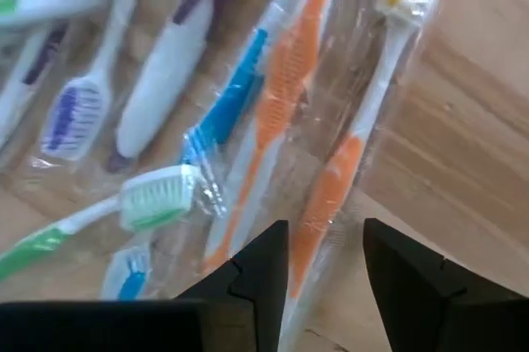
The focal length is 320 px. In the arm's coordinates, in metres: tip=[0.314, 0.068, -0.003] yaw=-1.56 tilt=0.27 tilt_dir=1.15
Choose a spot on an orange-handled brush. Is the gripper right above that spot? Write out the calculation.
Orange-handled brush: pixel (326, 199)
Where the gripper would land: (333, 224)
Gap right in the picture ≈ -0.003 m
Gap up in the picture ≈ 0.009 m
Picture right, in the arm's axes = (cos(yaw), sin(yaw)) = (cos(-1.56), sin(-1.56)) = (0.011, -1.000)
Picture up, in the arm's axes = (-sin(yaw), cos(yaw)) = (1.000, 0.011)
Move = gap right × picture right + gap up × picture up = -0.003 × (0.011, -1.000) + 0.009 × (1.000, 0.011) = (0.009, 0.003) m
Target = tip + move = (0.314, 0.068) + (0.009, 0.003) = (0.323, 0.071) m
Length of the move = √(0.009² + 0.003²) = 0.009 m
Lined up (within 0.02 m)? 0.009 < 0.02, so yes
